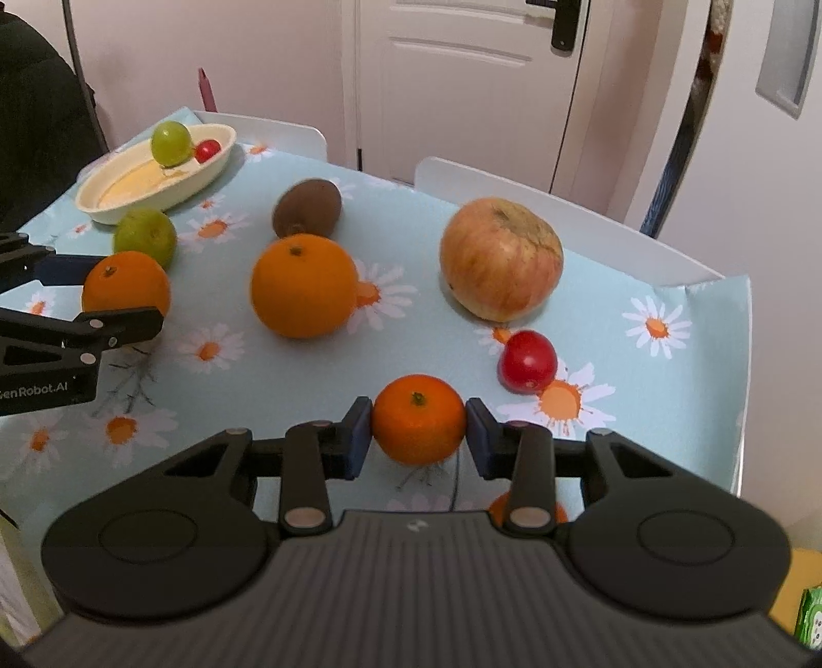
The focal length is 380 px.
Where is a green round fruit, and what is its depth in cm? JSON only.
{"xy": [147, 230], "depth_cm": 21.6}
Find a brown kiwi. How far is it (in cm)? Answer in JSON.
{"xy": [309, 207], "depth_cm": 25.0}
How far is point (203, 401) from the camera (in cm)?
17.7
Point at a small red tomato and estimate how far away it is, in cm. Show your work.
Pixel: (526, 369)
Endpoints: (516, 392), (541, 335)
Size in the image = sqrt((541 - 516)^2 + (392 - 335)^2) = 62 px
Actual size ≈ 3.2 cm
Depth = focal length * actual size / size in the image = 380 * 3.2 / 62 = 19.6 cm
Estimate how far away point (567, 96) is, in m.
0.89
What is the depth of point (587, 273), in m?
0.26
